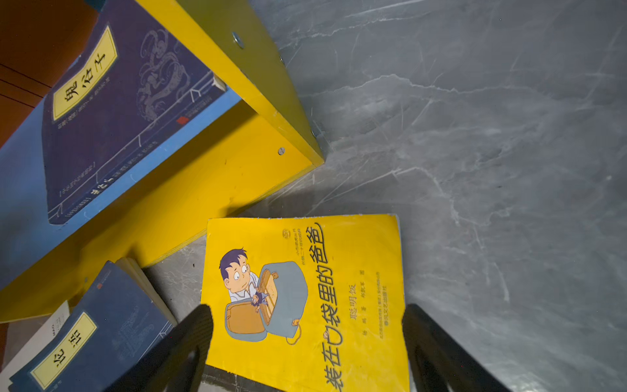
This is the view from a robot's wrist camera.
To keep the top navy book @ (138, 86) in the shot while discarding one half, left or right, which half goes?
a) left b) right
b) right
To protect a centred gripper from the top navy book @ (138, 86), on which side should a bumper pad go, left or right?
a) right b) left
b) left
